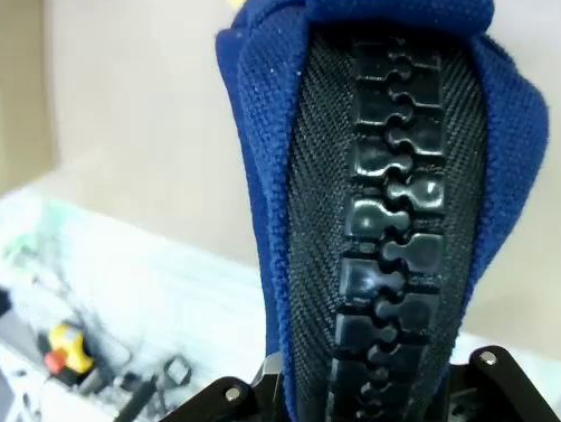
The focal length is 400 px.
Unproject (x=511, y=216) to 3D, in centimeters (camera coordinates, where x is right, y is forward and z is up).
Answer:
(3.9, 6.2, -0.1)

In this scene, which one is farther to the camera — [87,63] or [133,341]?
[133,341]

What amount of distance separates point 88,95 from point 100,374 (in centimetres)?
66.0

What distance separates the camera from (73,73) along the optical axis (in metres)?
0.287

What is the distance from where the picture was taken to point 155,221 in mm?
326

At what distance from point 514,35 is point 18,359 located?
982 mm

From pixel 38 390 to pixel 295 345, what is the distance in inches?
35.27

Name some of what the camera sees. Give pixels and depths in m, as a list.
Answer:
- pouch (287, 171): 0.063 m

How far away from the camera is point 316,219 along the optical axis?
0.205 ft

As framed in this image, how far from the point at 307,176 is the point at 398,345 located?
3.3 cm

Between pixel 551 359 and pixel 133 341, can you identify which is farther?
pixel 133 341

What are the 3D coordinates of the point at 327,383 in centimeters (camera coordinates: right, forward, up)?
(0.9, 7.1, -3.2)

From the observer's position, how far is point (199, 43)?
9.55 inches

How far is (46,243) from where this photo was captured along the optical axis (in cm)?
62.6

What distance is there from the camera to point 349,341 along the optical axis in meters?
0.067

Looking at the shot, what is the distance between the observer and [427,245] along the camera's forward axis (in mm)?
60

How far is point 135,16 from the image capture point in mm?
248
